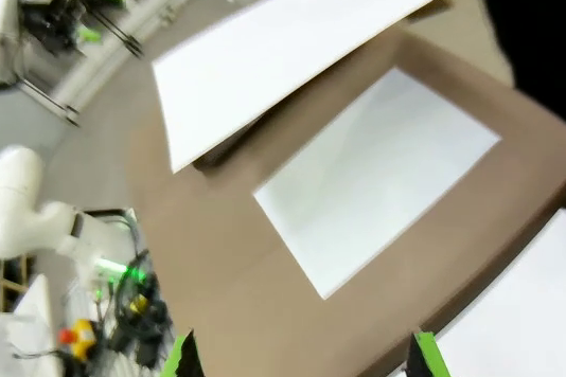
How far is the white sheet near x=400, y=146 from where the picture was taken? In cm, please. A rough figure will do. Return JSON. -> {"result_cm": 49}
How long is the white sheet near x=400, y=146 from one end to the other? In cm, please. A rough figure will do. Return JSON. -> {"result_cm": 29}
